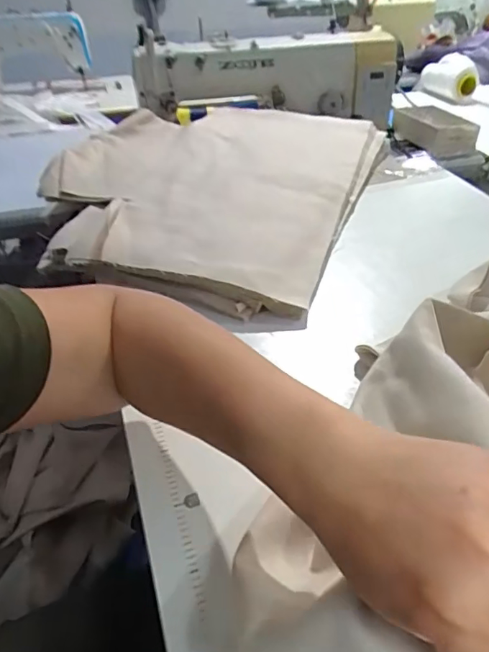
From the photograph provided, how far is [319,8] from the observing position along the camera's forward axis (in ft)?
3.35

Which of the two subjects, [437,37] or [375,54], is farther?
[437,37]

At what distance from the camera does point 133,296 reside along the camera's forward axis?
1.170 feet

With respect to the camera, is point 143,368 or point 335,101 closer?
point 143,368

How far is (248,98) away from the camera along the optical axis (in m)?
0.95

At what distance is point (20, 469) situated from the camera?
71.0 cm

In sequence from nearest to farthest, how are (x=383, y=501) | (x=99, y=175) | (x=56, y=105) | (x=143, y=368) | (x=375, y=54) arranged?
(x=383, y=501), (x=143, y=368), (x=99, y=175), (x=375, y=54), (x=56, y=105)

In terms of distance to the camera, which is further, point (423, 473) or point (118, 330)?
point (118, 330)

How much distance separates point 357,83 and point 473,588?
0.82 metres

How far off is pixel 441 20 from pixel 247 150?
1.05m

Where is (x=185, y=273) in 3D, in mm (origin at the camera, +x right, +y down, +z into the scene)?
(-61, -54, 522)

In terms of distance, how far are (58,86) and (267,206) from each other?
4.834ft

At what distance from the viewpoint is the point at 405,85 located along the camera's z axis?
1316 millimetres

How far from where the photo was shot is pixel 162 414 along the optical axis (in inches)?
13.75

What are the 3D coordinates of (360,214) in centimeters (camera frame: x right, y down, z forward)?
(14.6, -14.0, 64.4)

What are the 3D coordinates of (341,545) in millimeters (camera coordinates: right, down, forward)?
(39, 90, 208)

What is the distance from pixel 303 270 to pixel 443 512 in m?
0.37

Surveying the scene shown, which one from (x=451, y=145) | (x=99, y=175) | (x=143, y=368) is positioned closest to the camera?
(x=143, y=368)

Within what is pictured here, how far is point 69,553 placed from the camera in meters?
0.69

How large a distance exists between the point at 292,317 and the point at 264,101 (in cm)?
60.2

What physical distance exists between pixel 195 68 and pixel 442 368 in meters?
0.76

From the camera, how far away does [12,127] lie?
139.3cm

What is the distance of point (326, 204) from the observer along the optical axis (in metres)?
0.63
